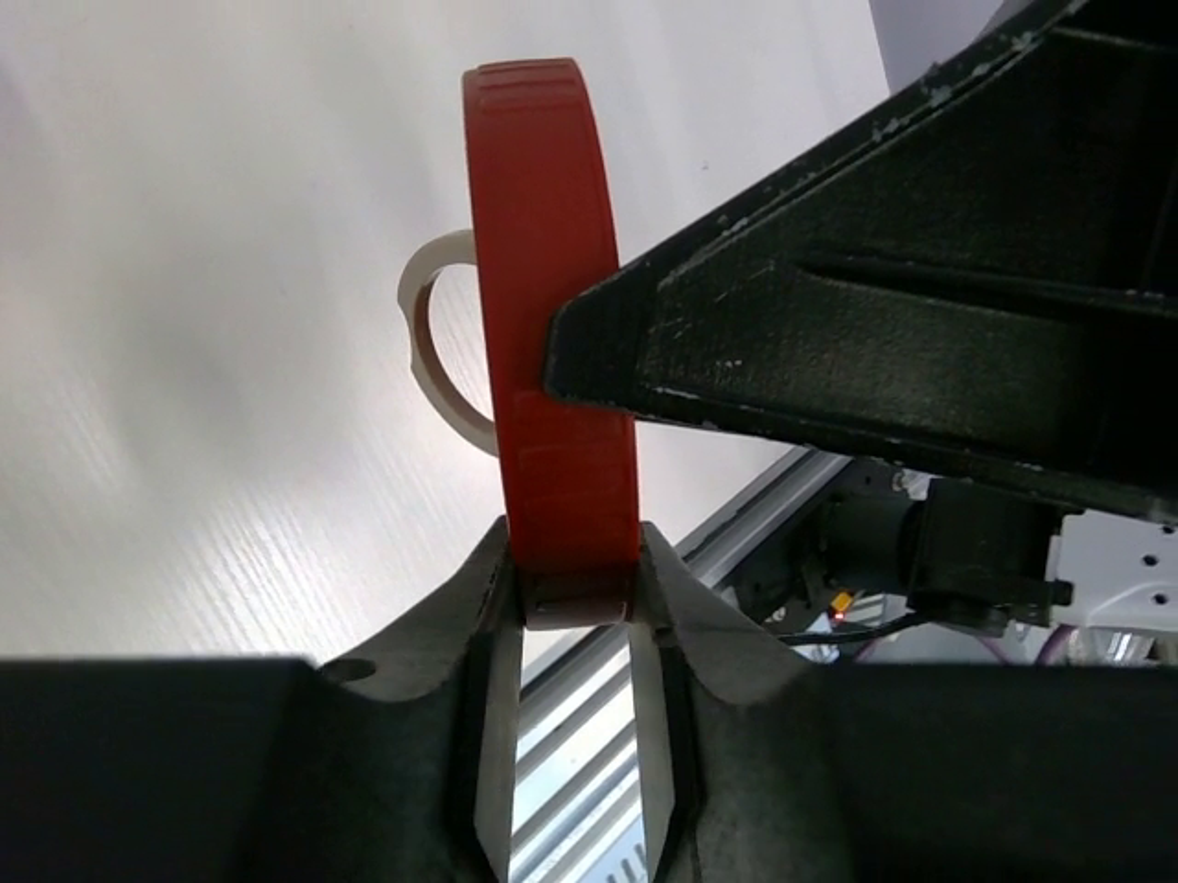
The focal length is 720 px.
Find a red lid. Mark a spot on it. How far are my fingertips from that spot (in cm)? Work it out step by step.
Where the fingertips would meet: pixel (582, 541), depth ≈ 14.9 cm
Red lid: pixel (545, 243), depth ≈ 10.4 cm
Ahead = object depth − fingertip depth = 10.4 − 14.9 = -4.5 cm
Right of the fingertips ≈ -0.5 cm
Down from the fingertips ≈ -4.9 cm
Straight-line distance = √(ahead² + right² + down²) = √((-4.5)² + (-0.5)² + (-4.9)²) = 6.7 cm
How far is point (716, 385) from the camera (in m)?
0.094
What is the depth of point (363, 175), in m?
0.290
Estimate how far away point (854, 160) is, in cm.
8.9
